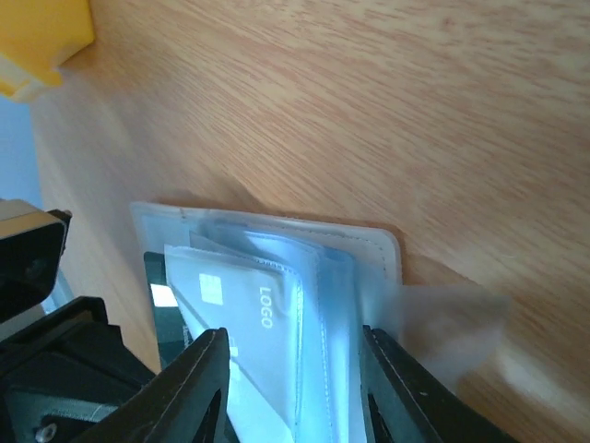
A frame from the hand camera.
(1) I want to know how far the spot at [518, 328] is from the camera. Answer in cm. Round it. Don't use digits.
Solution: Seven centimetres
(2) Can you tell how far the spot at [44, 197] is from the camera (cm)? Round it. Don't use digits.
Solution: Forty-four centimetres
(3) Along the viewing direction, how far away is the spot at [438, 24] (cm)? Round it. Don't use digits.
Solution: Seven centimetres
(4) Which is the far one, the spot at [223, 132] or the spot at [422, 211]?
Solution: The spot at [223, 132]
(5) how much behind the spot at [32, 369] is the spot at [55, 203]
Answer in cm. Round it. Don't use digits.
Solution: Twenty-five centimetres
